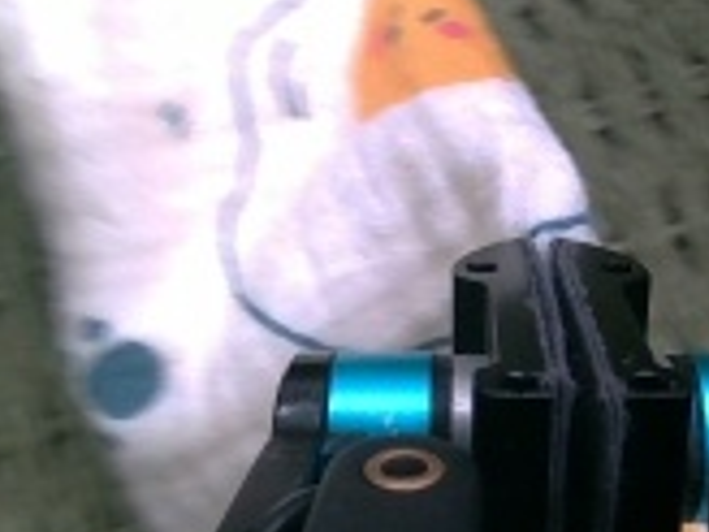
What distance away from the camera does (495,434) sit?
0.078 m

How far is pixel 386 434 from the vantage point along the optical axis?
0.084 metres

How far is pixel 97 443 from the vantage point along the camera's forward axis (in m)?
0.152

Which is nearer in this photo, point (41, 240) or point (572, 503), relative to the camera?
point (572, 503)

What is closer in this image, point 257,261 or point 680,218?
point 257,261

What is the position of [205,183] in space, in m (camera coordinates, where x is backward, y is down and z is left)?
(-0.139, -0.012, 0.021)

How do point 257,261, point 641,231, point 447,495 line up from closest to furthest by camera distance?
point 447,495 < point 257,261 < point 641,231

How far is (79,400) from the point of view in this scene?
15.1 cm

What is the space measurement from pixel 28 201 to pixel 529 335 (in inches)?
4.07

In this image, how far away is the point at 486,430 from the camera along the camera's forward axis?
79mm

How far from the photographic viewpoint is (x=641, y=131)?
15.9 centimetres

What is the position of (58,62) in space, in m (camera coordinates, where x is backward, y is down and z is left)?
(-0.139, -0.029, 0.042)

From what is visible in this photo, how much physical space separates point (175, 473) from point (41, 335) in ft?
0.151

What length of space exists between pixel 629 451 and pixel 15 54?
0.106 metres

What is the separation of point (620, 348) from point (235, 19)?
0.095 meters

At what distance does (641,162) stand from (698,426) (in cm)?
8.7

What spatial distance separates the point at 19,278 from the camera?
0.158 m

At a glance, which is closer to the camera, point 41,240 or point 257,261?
point 257,261

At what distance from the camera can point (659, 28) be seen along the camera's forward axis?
0.163 meters

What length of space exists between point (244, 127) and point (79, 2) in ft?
0.103

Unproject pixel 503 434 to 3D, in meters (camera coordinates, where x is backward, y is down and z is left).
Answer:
(-0.078, 0.014, -0.013)

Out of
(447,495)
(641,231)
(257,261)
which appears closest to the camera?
(447,495)

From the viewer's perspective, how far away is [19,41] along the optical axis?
14.1cm
